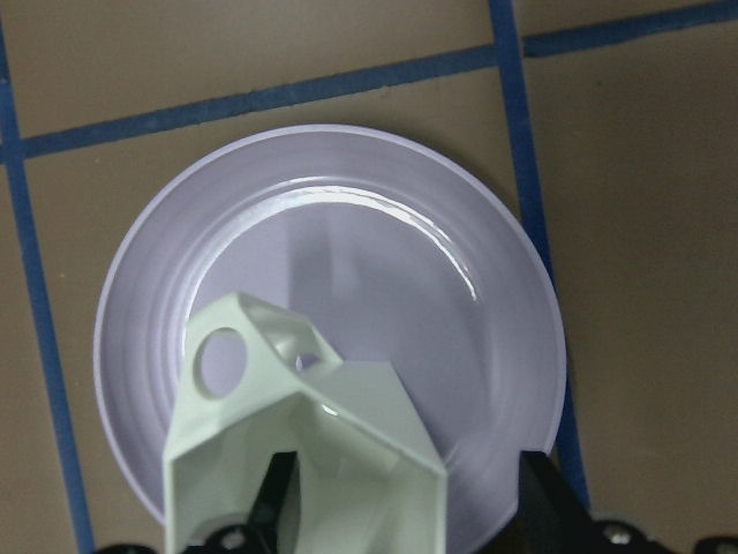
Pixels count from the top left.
(1) What's the z-distance of the plate at x=484, y=242 from the camera? No need to be exact.
Solution: 22 centimetres
(2) Kindly provide the distance between the spot at x=126, y=376 and the plate at x=484, y=242. No need to be exact.
Solution: 17 centimetres
(3) Report the depth value at the spot at x=571, y=403. No need to be exact.
Solution: 24 centimetres
(4) Tell me the distance from the viewpoint to the spot at x=540, y=135. No need to be exact.
Solution: 23 centimetres
(5) 50 centimetres: is the spot at x=52, y=144 farther than that from the camera? (Y/N)
Solution: N
(6) i need the depth for the spot at x=120, y=438
No need to be exact.
Solution: 23 centimetres
